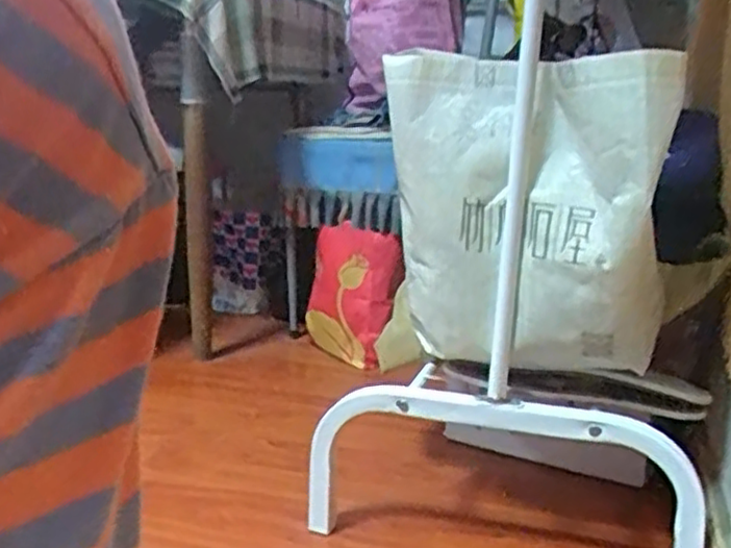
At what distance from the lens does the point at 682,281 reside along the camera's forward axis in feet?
2.588

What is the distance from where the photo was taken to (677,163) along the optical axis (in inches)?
33.15

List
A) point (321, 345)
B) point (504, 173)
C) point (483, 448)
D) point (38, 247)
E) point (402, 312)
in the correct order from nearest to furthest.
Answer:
point (38, 247), point (504, 173), point (402, 312), point (483, 448), point (321, 345)

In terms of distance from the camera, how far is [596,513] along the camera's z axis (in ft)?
2.996

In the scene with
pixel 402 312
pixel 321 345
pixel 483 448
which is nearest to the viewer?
pixel 402 312

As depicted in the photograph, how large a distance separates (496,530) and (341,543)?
0.179 meters

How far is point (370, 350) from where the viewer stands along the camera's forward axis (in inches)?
53.91

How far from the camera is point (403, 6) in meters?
1.422

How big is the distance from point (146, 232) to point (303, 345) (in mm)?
1308

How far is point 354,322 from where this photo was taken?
1376 mm

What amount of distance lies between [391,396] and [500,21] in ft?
3.134

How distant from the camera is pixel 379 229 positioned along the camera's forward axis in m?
1.350

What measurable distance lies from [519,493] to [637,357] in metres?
0.329

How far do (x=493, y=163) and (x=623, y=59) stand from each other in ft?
0.498

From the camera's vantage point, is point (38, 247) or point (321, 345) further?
point (321, 345)

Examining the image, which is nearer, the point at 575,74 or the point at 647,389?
the point at 575,74

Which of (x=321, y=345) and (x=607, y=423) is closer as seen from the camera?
(x=607, y=423)

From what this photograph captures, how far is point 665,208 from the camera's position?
917mm

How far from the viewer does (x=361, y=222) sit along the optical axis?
1.366 metres

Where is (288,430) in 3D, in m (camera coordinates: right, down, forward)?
(-0.115, 0.236, 1.136)

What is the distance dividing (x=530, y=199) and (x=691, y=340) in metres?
0.276

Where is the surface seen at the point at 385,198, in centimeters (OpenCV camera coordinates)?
(3.6, -13.3, 133.2)

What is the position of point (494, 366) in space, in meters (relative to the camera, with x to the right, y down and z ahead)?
(0.131, 0.094, 0.768)
